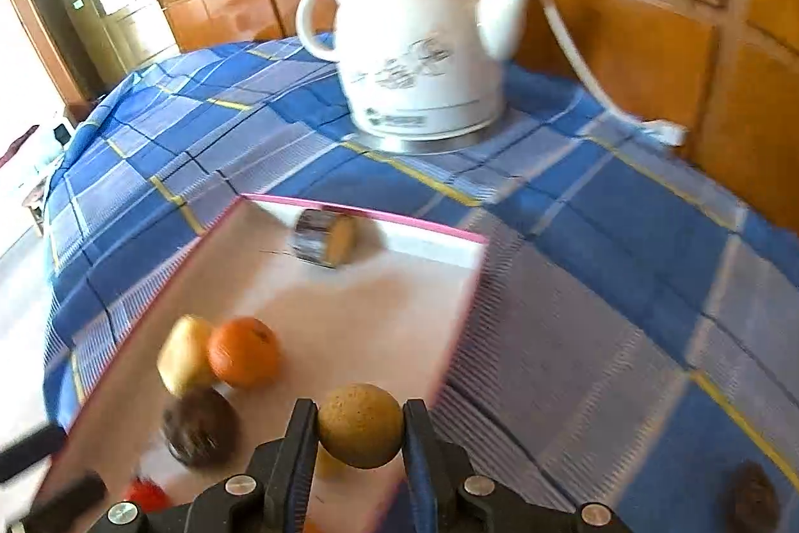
In this photo, would you say the small round tan fruit near [361, 425] is down or up from the pink-edged tray near [388, 317]?

Down.

Is a finger opening of 0.04 m too small for the small round tan fruit near [361, 425]? True or false?

False.

